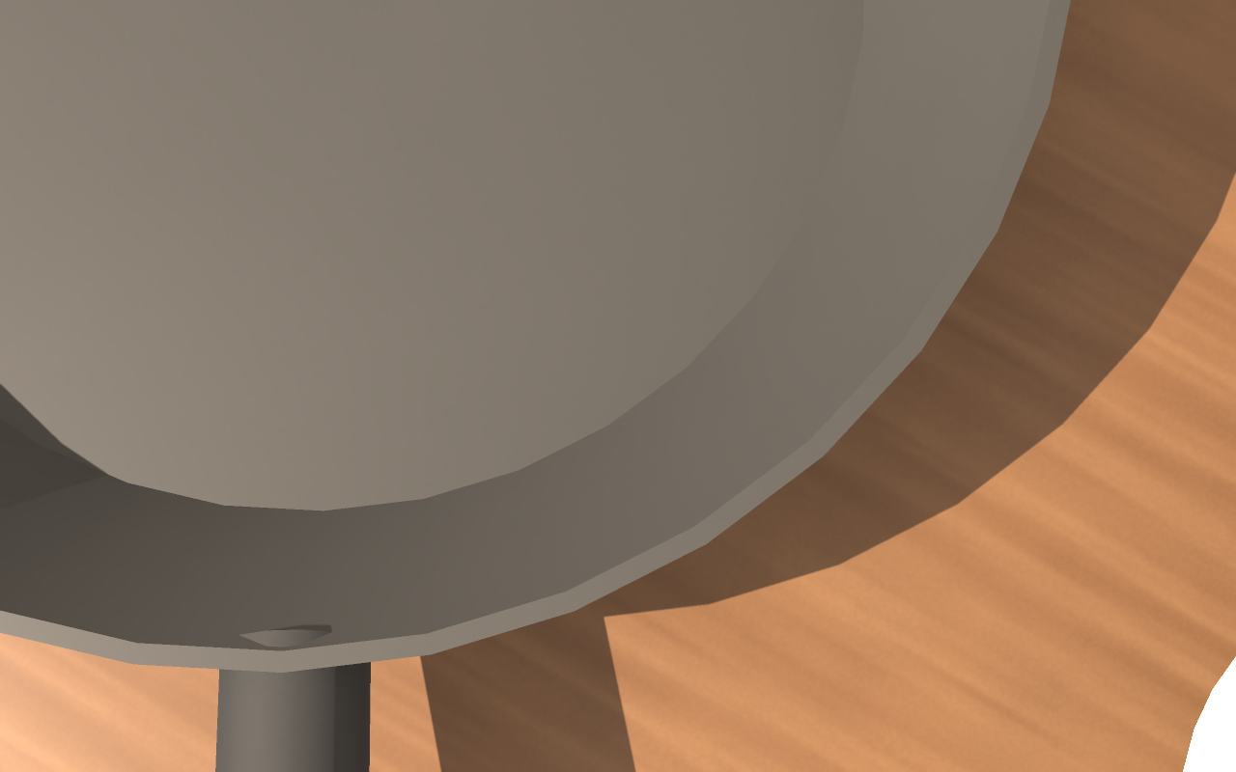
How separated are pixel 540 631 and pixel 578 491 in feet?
0.097

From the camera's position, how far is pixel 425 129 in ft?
1.101

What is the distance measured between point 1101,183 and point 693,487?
0.097m

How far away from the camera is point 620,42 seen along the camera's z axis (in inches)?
13.31

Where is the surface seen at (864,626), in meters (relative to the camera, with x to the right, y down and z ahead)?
(0.040, 0.039, 0.326)

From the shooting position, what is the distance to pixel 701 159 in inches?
13.17

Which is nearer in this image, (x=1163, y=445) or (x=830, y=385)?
(x=830, y=385)

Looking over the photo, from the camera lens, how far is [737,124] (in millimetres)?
336

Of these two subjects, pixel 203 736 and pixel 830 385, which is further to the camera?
pixel 203 736

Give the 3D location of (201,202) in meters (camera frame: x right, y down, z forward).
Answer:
(-0.069, -0.031, 0.334)

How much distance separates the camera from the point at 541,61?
338mm

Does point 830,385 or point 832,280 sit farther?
point 832,280

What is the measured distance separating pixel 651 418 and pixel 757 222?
0.128ft

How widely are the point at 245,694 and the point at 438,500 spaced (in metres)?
0.054

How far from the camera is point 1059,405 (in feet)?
1.089

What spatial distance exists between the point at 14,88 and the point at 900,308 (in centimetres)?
15.4

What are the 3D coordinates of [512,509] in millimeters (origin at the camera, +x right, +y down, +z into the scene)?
(-16, 19, 313)

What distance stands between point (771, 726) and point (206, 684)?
0.092 metres

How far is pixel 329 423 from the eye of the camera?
32.7 centimetres

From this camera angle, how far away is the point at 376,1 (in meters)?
0.339

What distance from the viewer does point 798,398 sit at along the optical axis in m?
0.296
